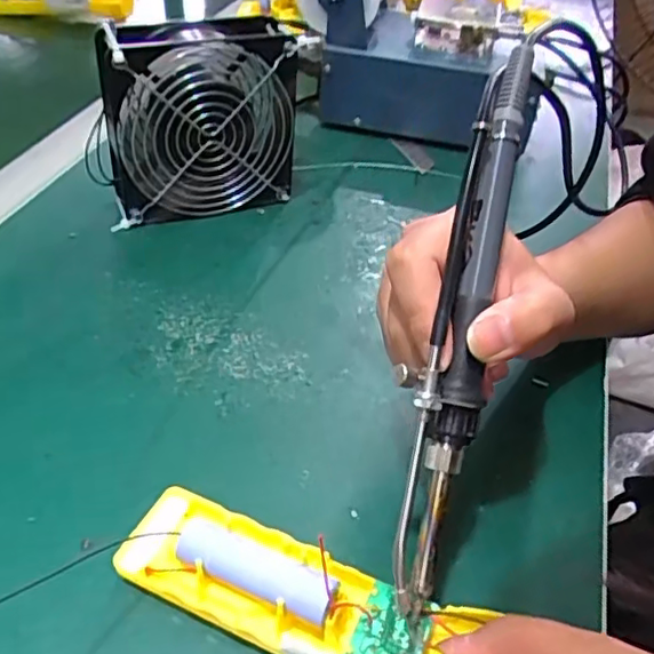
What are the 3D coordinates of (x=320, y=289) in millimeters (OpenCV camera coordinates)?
(-4, -24, 437)

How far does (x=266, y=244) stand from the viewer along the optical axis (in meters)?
0.47

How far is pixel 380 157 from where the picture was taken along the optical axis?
1.837 ft

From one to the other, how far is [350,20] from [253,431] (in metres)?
0.34

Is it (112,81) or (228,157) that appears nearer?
(112,81)

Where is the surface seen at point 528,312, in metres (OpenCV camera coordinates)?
(0.071, -0.005, 0.242)

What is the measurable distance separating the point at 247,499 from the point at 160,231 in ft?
0.72

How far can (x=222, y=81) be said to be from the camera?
0.43 meters

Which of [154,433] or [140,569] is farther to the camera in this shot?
[154,433]

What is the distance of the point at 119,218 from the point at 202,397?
16.7 centimetres

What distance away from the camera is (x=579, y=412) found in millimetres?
361

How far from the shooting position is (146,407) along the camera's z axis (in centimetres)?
36.0

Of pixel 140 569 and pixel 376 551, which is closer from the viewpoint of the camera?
pixel 140 569

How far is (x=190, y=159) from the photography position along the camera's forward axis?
448 mm

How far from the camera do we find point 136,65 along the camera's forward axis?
0.40 m

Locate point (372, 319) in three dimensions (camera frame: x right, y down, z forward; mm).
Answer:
(27, -4, 417)

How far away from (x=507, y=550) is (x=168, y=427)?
175 mm

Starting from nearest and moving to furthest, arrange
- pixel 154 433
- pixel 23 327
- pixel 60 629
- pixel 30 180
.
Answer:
pixel 60 629 → pixel 154 433 → pixel 23 327 → pixel 30 180

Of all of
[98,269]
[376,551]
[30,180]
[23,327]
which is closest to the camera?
[376,551]

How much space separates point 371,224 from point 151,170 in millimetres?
155

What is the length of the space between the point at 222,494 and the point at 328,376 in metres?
0.09

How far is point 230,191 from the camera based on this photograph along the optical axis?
480mm

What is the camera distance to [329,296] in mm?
434
